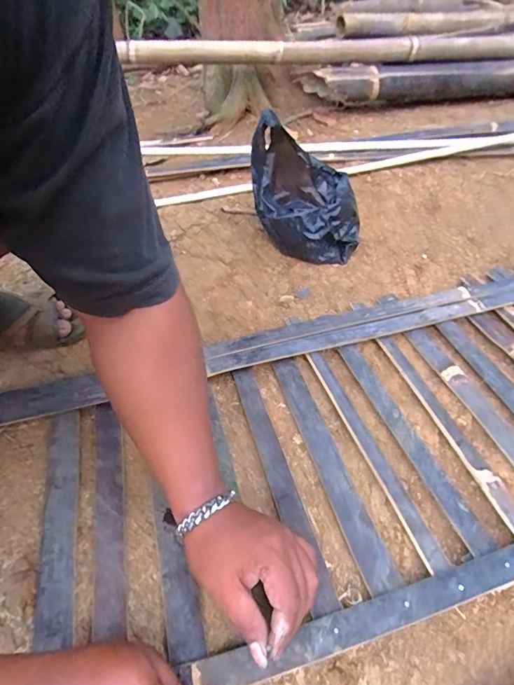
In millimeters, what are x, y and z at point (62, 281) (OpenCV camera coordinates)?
(-139, -43, 293)

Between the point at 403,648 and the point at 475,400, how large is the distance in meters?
0.296

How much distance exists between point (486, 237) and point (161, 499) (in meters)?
0.752

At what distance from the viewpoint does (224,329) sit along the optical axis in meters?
0.650

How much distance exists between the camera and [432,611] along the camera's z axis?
36.1 cm

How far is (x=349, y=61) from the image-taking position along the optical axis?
1175 mm

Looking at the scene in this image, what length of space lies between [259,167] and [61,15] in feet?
1.801

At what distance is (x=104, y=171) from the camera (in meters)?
0.254

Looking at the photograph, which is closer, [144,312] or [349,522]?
[144,312]

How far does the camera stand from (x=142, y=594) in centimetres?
39.8

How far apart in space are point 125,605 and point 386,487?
286 millimetres

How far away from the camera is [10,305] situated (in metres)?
0.603

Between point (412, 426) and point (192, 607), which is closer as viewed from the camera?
point (192, 607)

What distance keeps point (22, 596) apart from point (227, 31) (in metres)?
1.289

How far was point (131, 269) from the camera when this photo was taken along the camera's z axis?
30.5 centimetres

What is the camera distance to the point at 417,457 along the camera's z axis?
0.469m

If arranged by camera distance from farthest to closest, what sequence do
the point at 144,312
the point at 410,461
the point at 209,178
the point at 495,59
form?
the point at 495,59 > the point at 209,178 > the point at 410,461 > the point at 144,312

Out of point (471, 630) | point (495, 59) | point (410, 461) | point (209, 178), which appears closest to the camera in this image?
point (471, 630)

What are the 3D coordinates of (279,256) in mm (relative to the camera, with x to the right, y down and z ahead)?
(41, -160, 761)

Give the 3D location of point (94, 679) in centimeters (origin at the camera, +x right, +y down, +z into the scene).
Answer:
(-11.7, 24.3, 29.5)

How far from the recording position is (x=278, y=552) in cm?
32.7

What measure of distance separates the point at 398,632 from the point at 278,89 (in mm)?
1284

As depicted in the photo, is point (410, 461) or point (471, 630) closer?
point (471, 630)
